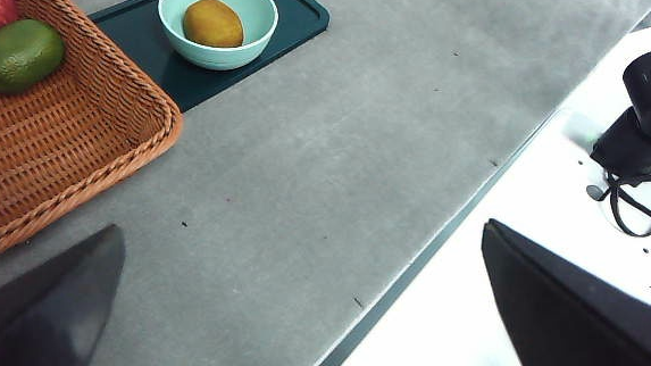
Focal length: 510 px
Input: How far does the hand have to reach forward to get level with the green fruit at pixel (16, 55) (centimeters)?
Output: That'd be 33.1 centimeters.
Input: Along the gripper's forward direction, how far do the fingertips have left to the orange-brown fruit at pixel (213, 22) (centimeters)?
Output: Roughly 42.2 centimeters.
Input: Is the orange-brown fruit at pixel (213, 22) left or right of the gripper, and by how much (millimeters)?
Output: Around 96 millimeters to the left.
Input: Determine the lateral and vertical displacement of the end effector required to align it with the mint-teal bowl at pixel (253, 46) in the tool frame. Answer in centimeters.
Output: It's 5.3 centimeters to the left and 4.9 centimeters down.
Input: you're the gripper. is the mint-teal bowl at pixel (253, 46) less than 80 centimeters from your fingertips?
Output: yes
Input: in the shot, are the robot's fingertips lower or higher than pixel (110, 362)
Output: The robot's fingertips are higher in the shot.
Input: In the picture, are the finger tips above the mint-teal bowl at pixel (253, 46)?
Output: No.
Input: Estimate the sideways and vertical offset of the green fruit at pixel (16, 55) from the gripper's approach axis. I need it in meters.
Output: The alignment correction needed for the green fruit at pixel (16, 55) in gripper coordinates is 0.250 meters to the left and 0.039 meters down.
